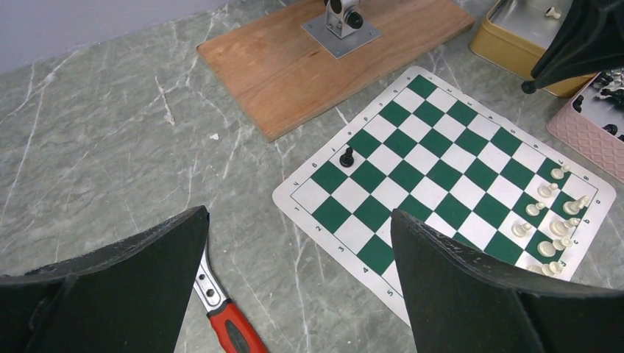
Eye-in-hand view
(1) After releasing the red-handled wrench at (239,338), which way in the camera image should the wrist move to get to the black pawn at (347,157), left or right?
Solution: right
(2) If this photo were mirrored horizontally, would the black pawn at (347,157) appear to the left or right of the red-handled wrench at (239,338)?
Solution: left
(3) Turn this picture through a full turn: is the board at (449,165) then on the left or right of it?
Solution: right
